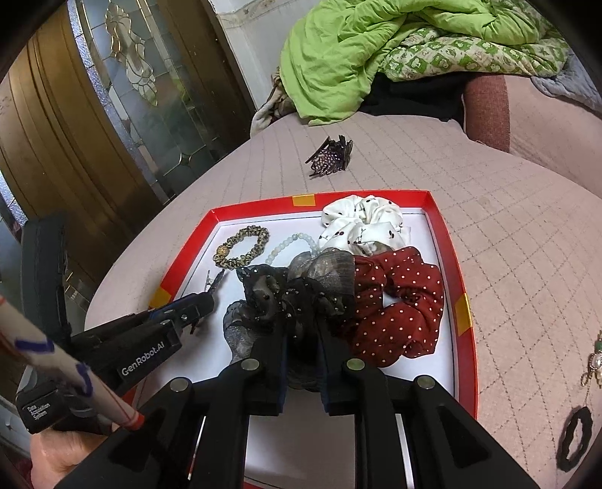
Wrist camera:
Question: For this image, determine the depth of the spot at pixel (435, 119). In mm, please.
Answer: 378 millimetres

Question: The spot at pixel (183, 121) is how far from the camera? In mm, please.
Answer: 687 millimetres

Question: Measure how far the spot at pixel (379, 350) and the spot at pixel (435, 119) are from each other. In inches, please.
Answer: 20.5 inches

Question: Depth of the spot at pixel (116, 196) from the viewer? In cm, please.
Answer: 58.1 centimetres

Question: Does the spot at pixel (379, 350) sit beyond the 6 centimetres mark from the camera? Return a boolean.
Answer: true

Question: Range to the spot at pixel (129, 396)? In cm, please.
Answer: 14.6 centimetres

